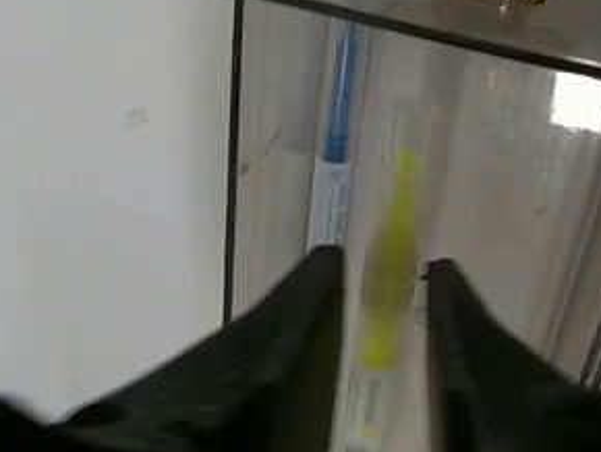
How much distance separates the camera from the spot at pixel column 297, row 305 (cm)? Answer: Around 11.9 cm.
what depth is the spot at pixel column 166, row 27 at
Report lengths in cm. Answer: Around 21.6 cm.
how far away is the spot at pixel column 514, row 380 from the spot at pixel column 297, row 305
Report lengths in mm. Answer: Around 41 mm.
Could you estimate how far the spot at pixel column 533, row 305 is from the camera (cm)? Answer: Around 22.4 cm.
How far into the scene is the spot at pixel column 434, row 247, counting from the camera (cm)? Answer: Around 22.4 cm.
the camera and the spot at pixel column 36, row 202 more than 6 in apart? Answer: Yes.
